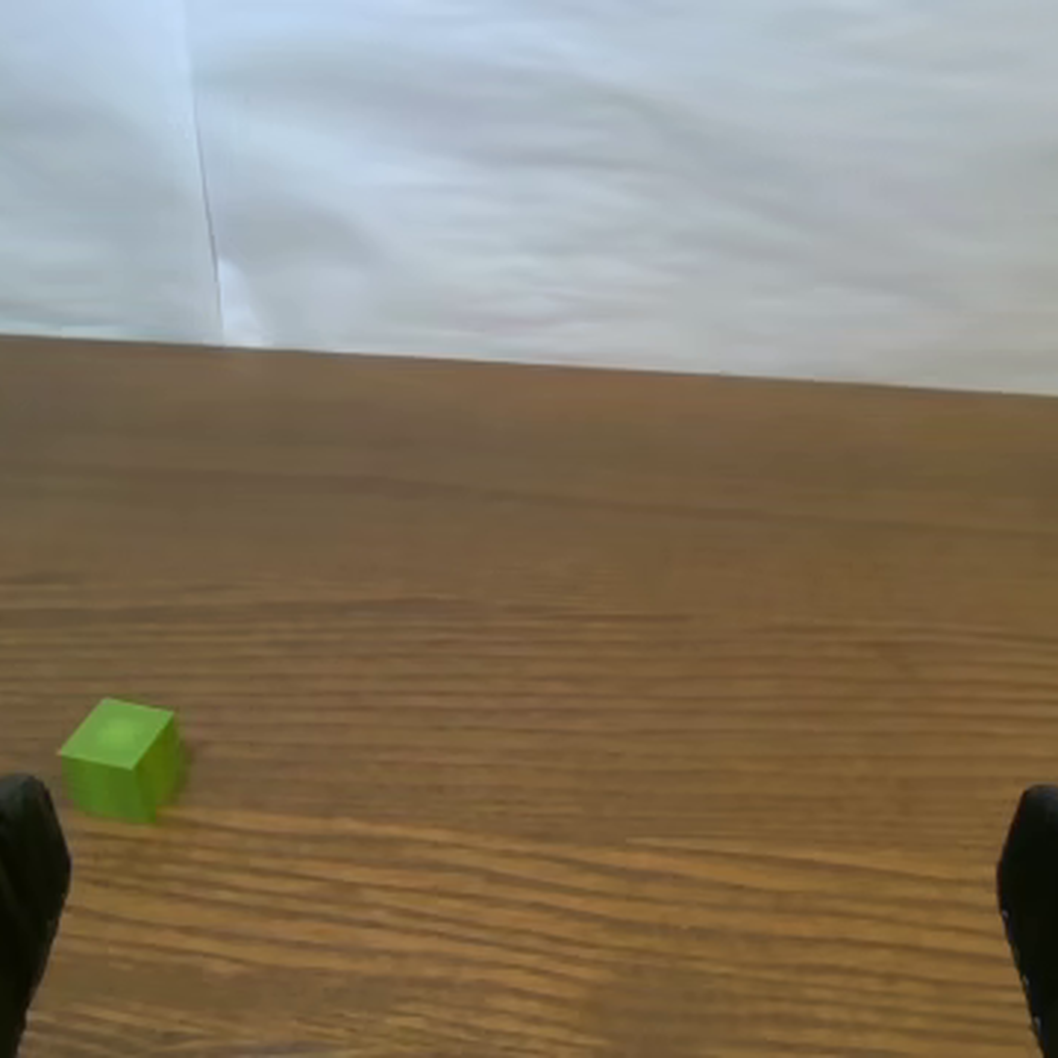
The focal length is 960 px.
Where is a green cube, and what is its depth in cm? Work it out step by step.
Position in the image: (124, 753)
Edge pixels: (63, 747), (184, 773)
Size in pixels = √((184 − 63)² + (773 − 747)²) = 124 px
Physical size ≈ 3.9 cm
Distance from the camera = focal length × physical size / size in pixels = 960 × 3.9 / 124 = 30.2 cm
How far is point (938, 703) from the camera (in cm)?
37.3
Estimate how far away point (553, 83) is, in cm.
53.9
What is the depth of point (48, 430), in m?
0.531
